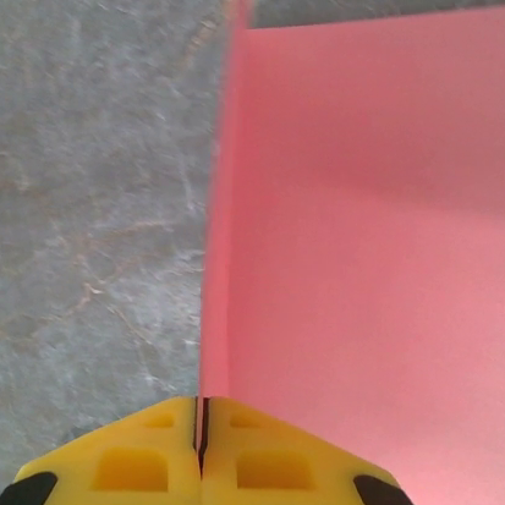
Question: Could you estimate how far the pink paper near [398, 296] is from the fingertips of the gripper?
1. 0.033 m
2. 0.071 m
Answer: 2

